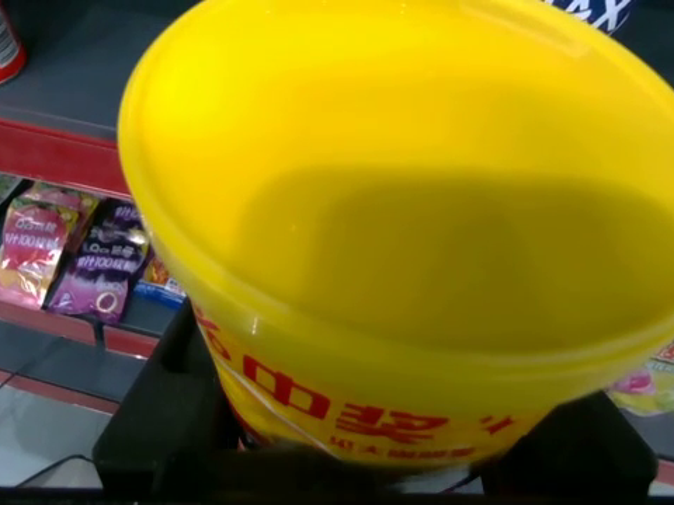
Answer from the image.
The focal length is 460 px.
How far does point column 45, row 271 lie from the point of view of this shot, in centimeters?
68.1

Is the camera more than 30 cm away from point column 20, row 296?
Yes.

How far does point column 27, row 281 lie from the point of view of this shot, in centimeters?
67.6

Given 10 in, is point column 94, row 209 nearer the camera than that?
No.

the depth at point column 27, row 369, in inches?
39.0

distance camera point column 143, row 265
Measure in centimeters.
69.7

